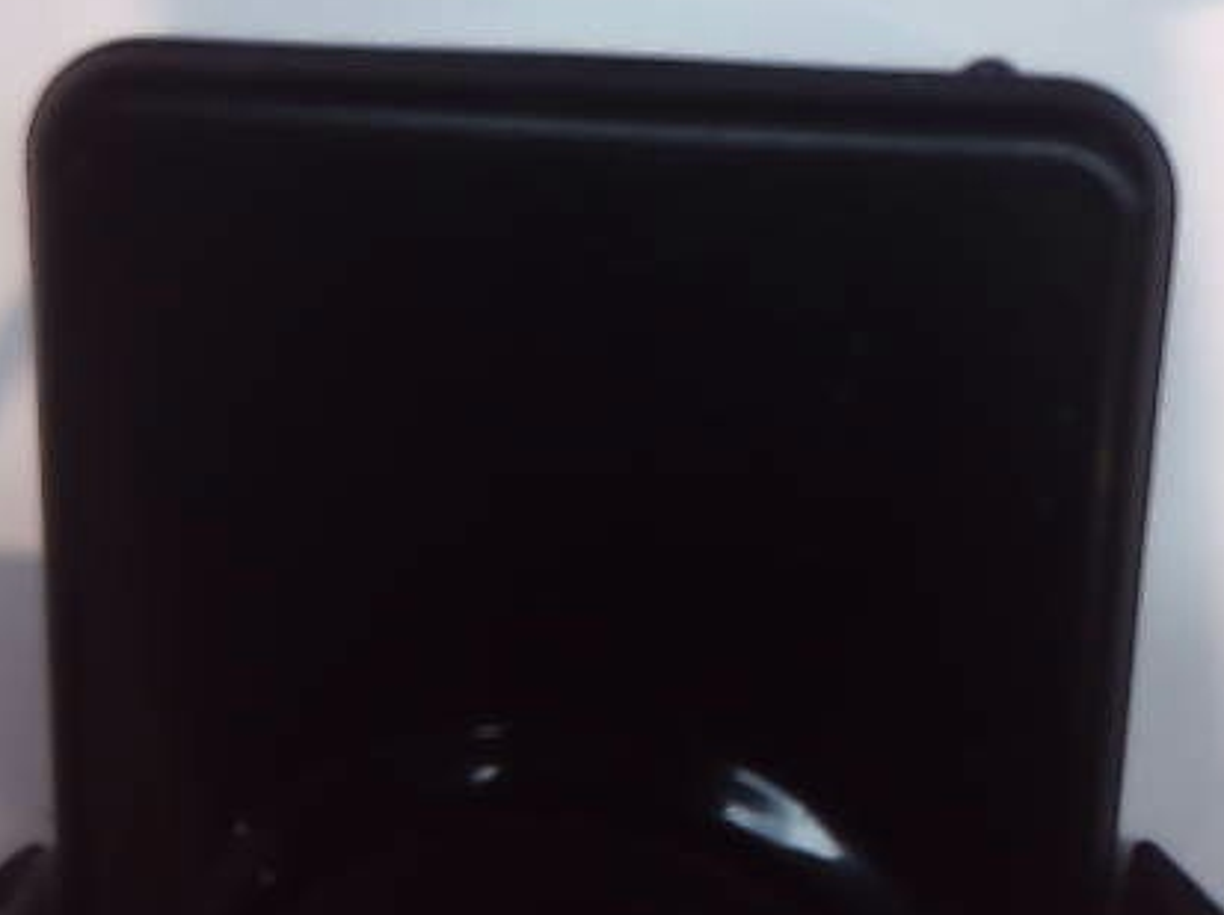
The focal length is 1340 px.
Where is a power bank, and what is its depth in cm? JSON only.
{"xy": [603, 534], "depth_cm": 8.1}
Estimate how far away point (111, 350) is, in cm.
8.2
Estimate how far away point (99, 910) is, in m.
0.087
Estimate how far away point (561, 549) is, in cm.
8.1
